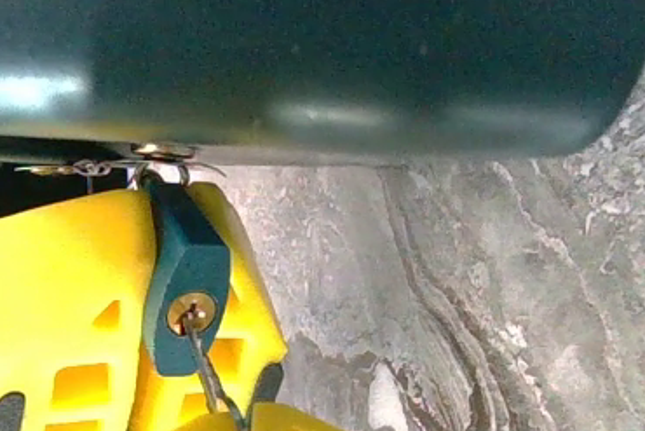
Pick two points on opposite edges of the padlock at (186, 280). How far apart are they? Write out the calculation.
Real size ≈ 3.0 cm
Edge pixels: (185, 376), (188, 191)
Apparent size = sqrt((188 - 185)^2 + (376 - 191)^2) = 185 px
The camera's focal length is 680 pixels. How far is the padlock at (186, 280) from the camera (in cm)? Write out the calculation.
Distance = focal length * real size / apparent size = 680 * 3.0 / 185 = 11.0 cm
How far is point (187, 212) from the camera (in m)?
0.108
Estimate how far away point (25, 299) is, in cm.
10.5
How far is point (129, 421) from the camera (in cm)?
12.4
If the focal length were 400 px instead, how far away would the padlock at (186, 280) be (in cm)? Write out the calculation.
Distance = focal length * real size / apparent size = 400 * 3.0 / 185 = 6.5 cm
